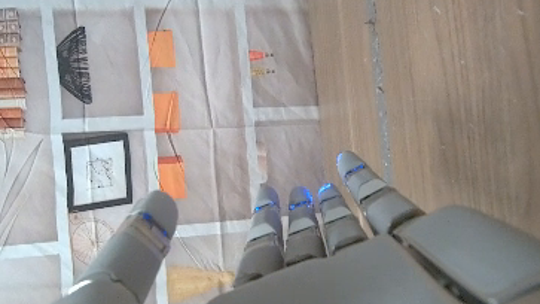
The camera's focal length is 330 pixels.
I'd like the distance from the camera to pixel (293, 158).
The depth is 558 millimeters.
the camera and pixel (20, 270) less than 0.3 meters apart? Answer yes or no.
no
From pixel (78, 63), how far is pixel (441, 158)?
Around 541 millimeters.
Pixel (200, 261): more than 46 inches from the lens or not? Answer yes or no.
no
